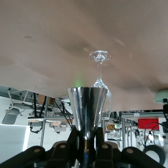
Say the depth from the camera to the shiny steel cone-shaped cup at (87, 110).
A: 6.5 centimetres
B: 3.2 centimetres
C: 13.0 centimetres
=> C: 13.0 centimetres
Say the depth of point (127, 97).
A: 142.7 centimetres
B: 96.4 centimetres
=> B: 96.4 centimetres
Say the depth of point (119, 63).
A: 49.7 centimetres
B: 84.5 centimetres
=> A: 49.7 centimetres
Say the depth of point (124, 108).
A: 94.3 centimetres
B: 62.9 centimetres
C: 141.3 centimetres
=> C: 141.3 centimetres
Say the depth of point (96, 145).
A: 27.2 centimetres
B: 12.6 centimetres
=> B: 12.6 centimetres
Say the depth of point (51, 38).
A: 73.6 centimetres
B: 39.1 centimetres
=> B: 39.1 centimetres
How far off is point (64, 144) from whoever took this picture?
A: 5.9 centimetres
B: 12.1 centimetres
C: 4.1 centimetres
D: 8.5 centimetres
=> B: 12.1 centimetres
